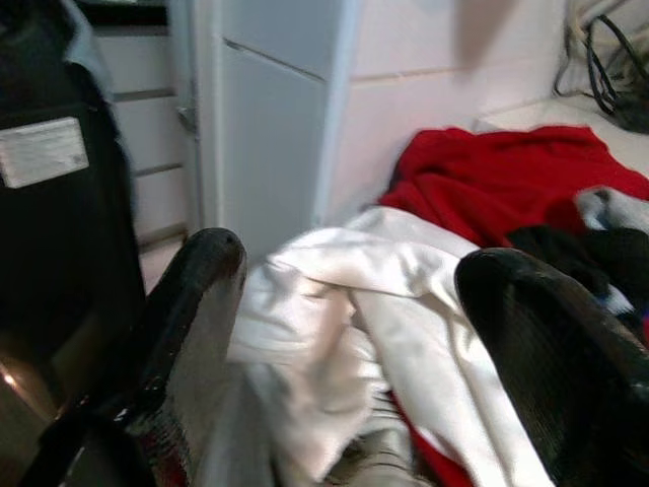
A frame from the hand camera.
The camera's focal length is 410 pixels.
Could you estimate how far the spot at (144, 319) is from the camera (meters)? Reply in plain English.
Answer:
From the viewpoint of this photo, the spot at (144, 319) is 0.066 meters away.
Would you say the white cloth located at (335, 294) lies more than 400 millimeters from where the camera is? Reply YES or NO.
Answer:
NO.
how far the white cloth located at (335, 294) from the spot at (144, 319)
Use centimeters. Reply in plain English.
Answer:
The actual distance between the white cloth located at (335, 294) and the spot at (144, 319) is close to 12.7 centimeters.
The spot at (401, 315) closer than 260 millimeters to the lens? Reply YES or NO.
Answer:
YES.
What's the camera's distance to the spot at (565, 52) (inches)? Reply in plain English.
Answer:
The depth of the spot at (565, 52) is 18.0 inches.
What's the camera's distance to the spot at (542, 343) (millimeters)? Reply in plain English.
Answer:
From the viewpoint of this photo, the spot at (542, 343) is 72 millimeters away.
